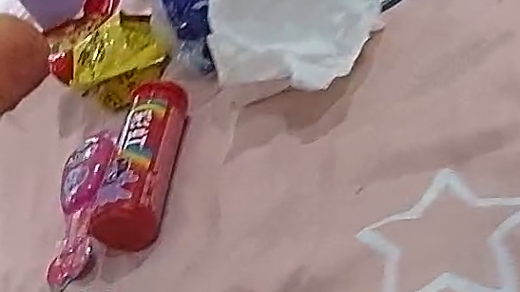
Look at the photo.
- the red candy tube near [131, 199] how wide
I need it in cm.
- 2.7 cm
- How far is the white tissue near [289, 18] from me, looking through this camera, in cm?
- 25.3 cm
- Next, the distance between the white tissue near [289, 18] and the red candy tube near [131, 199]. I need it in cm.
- 10.4 cm
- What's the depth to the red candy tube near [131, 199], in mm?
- 235 mm
